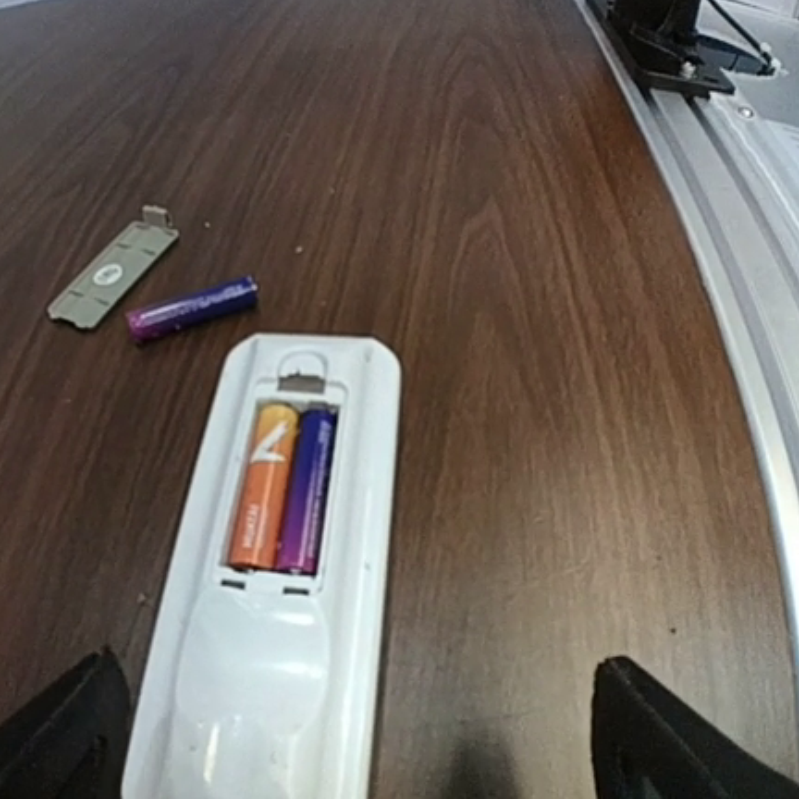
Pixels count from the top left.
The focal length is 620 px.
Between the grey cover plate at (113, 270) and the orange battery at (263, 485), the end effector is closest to the orange battery.
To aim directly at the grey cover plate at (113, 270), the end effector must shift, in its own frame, up.
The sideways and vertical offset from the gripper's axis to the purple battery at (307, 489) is 1.2cm to the left and 0.5cm up.
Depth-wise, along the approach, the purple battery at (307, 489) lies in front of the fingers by 5.3cm.
